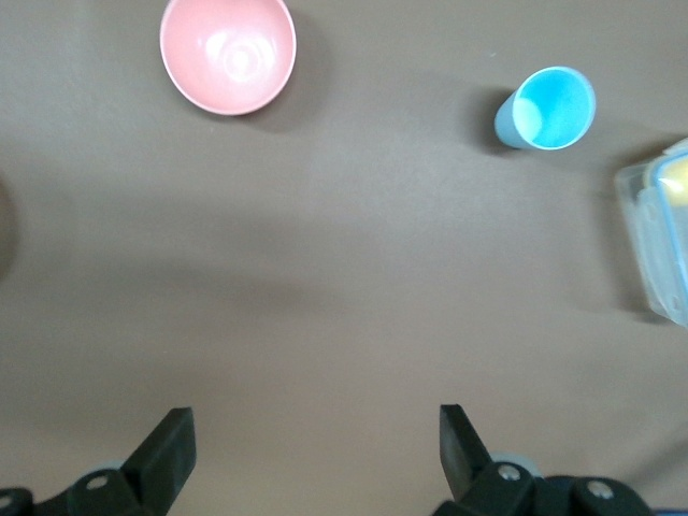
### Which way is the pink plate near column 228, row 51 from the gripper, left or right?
left

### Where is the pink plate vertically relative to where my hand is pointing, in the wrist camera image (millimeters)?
249 mm up

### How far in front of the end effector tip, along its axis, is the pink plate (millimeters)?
311 mm

